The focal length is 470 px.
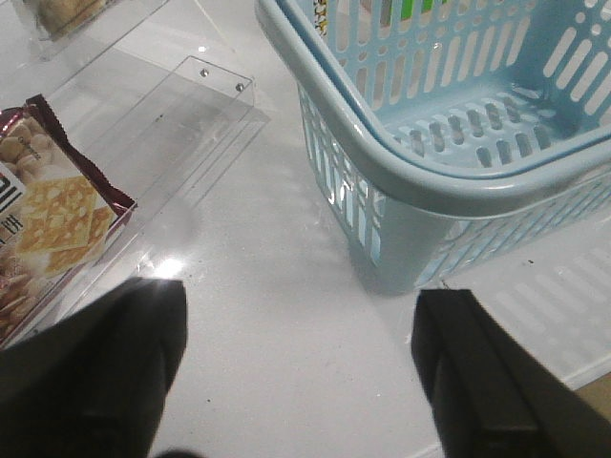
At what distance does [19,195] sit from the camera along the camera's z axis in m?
0.310

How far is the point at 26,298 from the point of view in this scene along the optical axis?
33.0 centimetres

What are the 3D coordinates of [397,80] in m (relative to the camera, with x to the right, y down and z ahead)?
(0.083, -0.116, 0.429)

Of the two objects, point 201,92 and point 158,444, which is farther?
point 201,92

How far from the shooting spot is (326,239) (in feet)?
1.306

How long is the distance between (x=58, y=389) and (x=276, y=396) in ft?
0.906

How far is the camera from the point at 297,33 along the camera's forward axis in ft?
0.855

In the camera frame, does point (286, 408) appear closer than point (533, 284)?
Yes

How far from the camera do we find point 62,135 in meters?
0.332

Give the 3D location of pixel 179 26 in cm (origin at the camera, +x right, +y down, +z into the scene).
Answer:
(-15.2, -21.9, 56.7)

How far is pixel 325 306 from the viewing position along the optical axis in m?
0.364

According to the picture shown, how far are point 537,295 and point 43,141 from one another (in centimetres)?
37.8

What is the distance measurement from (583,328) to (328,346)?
0.192 metres

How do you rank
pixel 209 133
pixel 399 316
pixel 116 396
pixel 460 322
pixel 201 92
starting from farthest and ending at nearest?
1. pixel 201 92
2. pixel 209 133
3. pixel 399 316
4. pixel 460 322
5. pixel 116 396

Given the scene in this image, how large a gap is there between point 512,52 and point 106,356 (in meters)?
0.487

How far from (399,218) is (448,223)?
2.7 cm

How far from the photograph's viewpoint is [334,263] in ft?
1.264

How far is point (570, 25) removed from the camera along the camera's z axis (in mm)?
424

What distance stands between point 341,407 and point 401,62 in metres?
0.291

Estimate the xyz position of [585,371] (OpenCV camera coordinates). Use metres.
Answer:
(0.199, 0.117, 0.336)

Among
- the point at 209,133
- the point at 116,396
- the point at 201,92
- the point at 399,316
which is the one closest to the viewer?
the point at 116,396

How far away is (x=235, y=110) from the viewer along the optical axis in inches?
19.18
